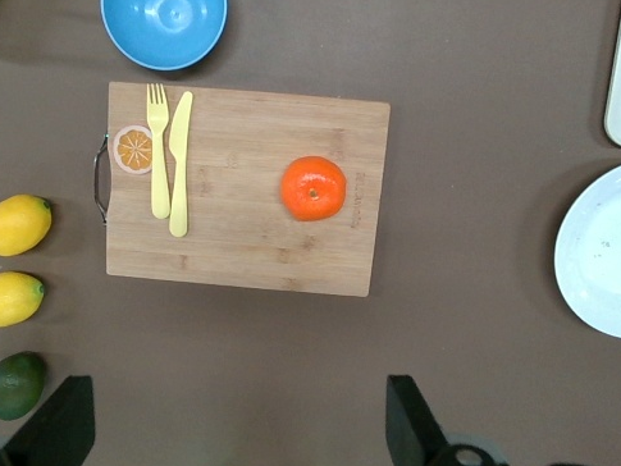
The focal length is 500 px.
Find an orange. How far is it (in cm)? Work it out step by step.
Pixel: (313, 183)
Endpoints: (281, 188), (345, 188)
Size in pixels = 345 - 281 = 64 px
Real size ≈ 6.9 cm
Distance = focal length × real size / size in pixels = 500 × 6.9 / 64 = 53.9 cm
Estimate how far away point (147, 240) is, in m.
0.607
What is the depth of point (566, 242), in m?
0.589
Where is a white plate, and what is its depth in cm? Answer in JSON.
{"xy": [617, 241], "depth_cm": 60.5}
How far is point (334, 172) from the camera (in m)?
0.540
